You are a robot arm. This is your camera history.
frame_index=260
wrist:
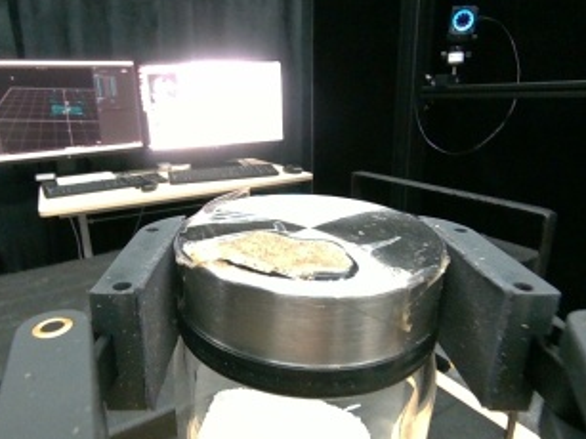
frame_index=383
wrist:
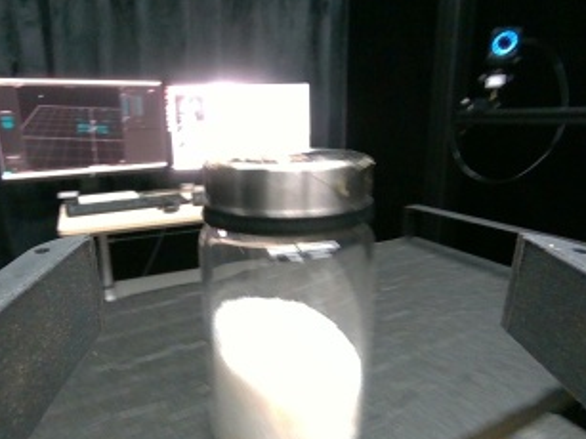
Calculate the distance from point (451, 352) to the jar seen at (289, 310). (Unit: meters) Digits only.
0.14

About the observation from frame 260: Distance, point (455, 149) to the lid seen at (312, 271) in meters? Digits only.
1.43

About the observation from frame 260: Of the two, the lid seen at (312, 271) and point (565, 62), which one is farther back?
point (565, 62)

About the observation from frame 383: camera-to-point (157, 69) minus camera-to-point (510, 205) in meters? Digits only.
0.67

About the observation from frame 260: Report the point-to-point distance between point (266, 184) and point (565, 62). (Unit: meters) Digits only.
1.03

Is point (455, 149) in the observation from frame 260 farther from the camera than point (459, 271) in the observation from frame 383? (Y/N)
Y

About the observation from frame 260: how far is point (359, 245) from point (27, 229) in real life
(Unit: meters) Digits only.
2.14

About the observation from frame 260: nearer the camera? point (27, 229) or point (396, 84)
point (396, 84)

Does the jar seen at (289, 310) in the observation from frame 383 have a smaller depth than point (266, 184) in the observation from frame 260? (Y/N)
Y

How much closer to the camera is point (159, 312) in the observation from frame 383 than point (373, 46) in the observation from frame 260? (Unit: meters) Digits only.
1.08

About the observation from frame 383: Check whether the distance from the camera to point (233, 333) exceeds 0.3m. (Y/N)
N

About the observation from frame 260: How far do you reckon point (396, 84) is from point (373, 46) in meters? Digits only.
0.15

